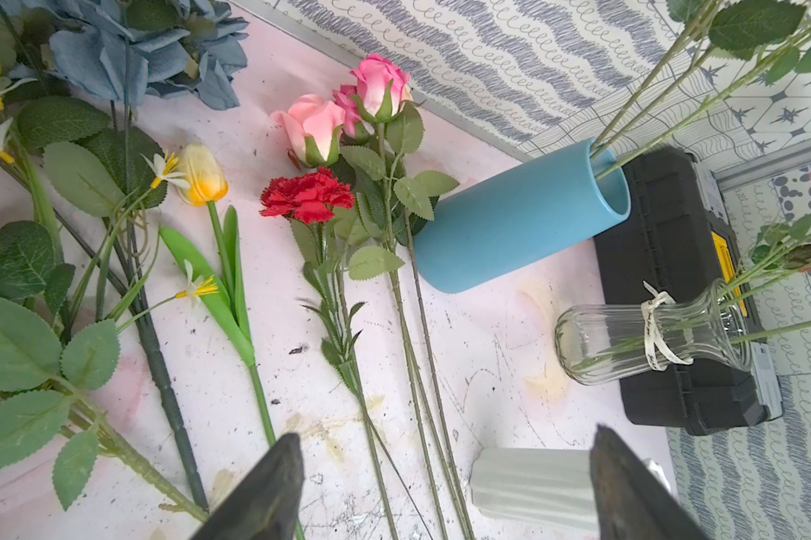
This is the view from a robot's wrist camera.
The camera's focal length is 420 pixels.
Question: A lid slides in horizontally and hides the red carnation only after hiding the blue vase. From which side of the image does it enter: left or right?
Answer: right

Question: In the camera's image, would moving the red carnation straight to the right head it toward the blue vase?
Answer: yes

